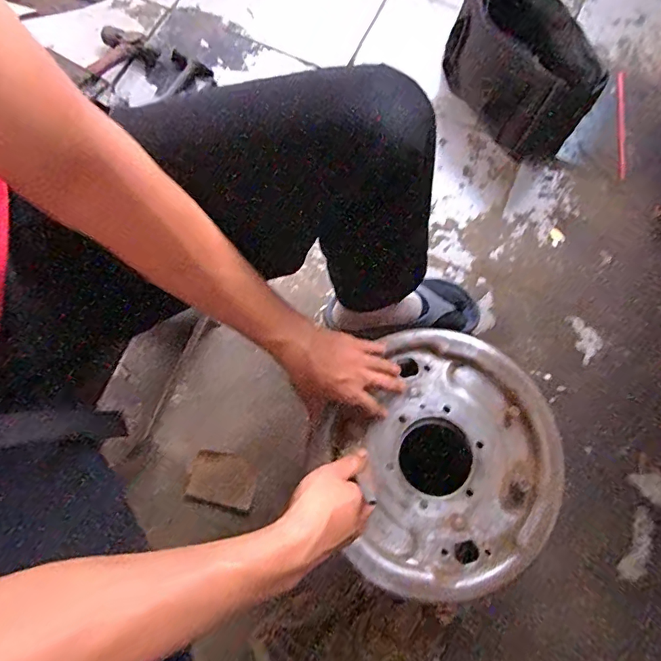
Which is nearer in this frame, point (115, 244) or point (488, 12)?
point (115, 244)

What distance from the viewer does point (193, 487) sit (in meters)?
0.720

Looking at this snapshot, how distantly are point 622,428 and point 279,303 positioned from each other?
659 millimetres

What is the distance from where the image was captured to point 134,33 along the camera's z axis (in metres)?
0.921

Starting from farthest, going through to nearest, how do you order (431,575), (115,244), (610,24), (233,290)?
1. (610,24)
2. (431,575)
3. (233,290)
4. (115,244)

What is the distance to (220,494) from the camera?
72.3cm

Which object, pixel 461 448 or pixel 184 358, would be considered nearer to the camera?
pixel 461 448

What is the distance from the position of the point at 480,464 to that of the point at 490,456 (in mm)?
16

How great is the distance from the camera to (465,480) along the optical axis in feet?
1.828

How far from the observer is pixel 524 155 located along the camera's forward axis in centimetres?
87.6

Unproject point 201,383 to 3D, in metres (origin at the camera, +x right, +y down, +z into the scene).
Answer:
(-0.216, 0.089, 0.784)

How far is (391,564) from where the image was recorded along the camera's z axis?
0.524 metres

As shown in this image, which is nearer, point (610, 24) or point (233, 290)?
point (233, 290)

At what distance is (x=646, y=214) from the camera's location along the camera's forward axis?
0.834 metres

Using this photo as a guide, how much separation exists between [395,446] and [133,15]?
3.302 ft

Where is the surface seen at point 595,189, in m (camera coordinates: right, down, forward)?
(0.511, -0.271, 0.867)

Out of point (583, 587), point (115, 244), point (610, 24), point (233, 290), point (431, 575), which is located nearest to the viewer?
point (115, 244)

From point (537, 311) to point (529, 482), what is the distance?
0.364 m

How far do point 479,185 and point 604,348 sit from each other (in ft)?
1.234

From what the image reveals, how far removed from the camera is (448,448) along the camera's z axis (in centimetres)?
56.6

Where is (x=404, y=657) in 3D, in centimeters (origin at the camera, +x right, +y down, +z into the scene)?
(10.5, 46.3, 67.3)

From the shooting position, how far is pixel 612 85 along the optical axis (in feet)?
2.961

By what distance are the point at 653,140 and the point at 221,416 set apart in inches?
38.30
